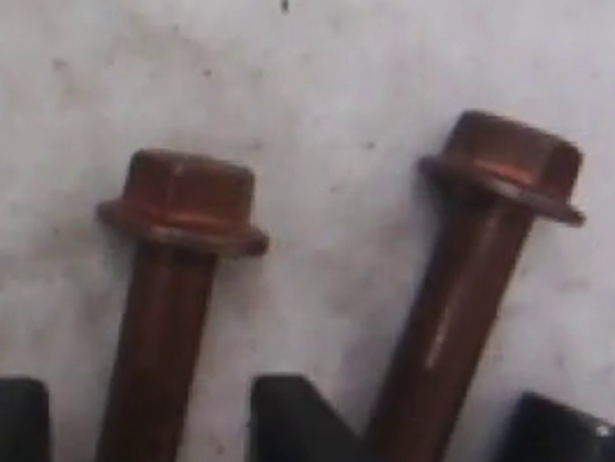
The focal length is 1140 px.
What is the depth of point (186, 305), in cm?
12.9
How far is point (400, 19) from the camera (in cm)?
14.4
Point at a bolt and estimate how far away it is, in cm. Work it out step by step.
Position in the image: (504, 172)
Endpoints: (370, 422), (538, 130)
Apparent size = √((538 − 370)² + (422 − 130)²) = 337 px
True size ≈ 4.1 cm
Distance = focal length × true size ÷ apparent size = 1140 × 4.1 ÷ 337 = 13.9 cm
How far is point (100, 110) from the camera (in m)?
0.138
